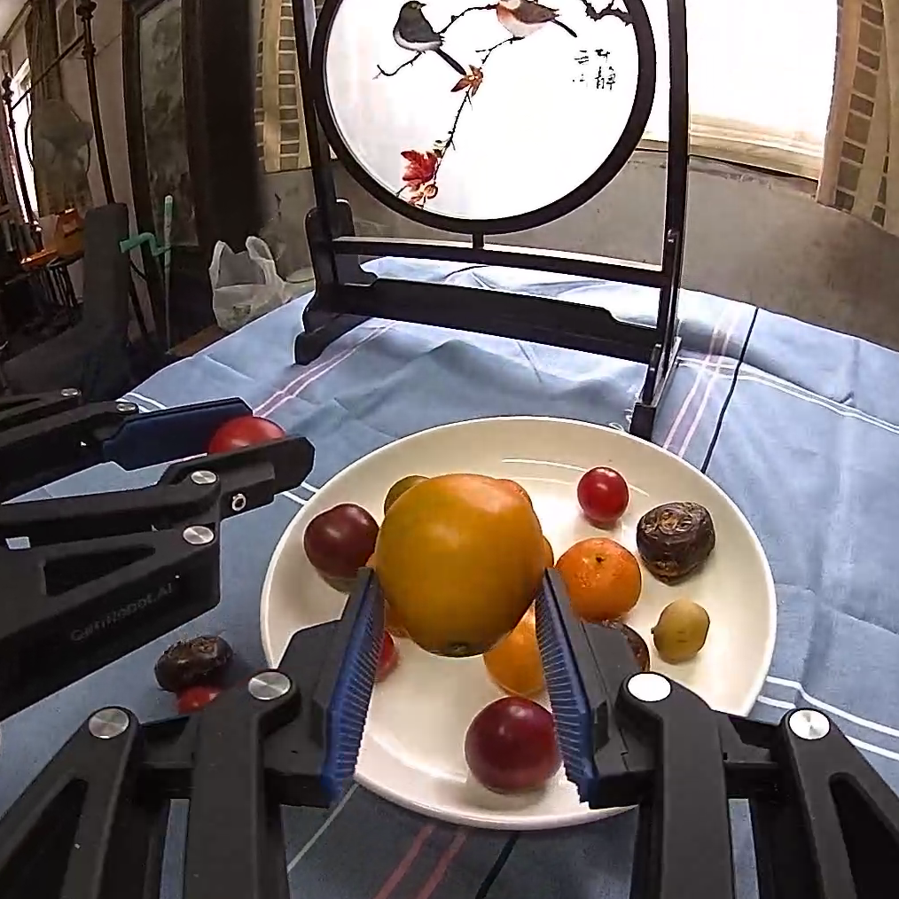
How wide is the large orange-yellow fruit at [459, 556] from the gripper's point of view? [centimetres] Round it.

about 3 cm

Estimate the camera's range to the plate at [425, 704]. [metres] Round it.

about 0.23 m

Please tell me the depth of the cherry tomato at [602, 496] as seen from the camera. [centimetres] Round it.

about 30 cm

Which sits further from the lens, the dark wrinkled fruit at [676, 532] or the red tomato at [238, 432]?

the dark wrinkled fruit

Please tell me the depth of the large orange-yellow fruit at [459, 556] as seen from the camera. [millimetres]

about 101 mm

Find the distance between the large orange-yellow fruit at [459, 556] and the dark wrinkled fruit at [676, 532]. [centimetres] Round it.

about 20 cm

